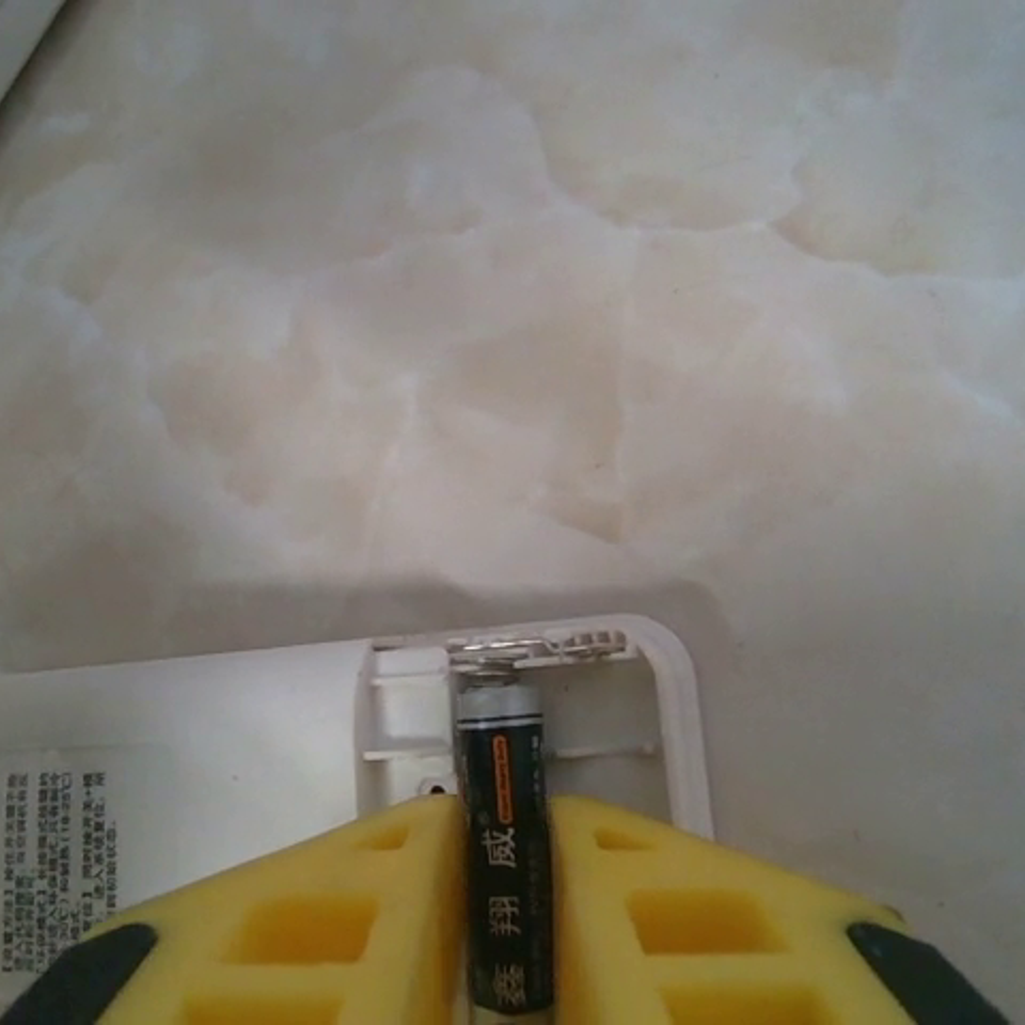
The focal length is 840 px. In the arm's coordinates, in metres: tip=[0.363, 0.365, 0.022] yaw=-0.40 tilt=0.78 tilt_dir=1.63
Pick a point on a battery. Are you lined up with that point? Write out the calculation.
Battery: at (511, 972)
Going straight down, the gripper lands at: (505, 839)
Gap right in the image: about 0.001 m
Gap up in the image: about -0.013 m
Image right, in the arm's axes = (cos(yaw), sin(yaw)) = (cos(-0.40), sin(-0.40)) = (0.921, -0.389)
Image up, in the arm's axes = (-sin(yaw), cos(yaw)) = (0.389, 0.921)
Move = gap right * image right + gap up * image up = 0.001 * (0.921, -0.389) + (-0.013) * (0.389, 0.921) = (-0.004, -0.012) m
New position = tip + move = (0.363, 0.365) + (-0.004, -0.012) = (0.359, 0.353) m
Distance to move = sqrt((-0.004)^2 + (-0.012)^2) = 0.013 m
Lined up (within 0.02 m)? 0.013 < 0.02, so yes
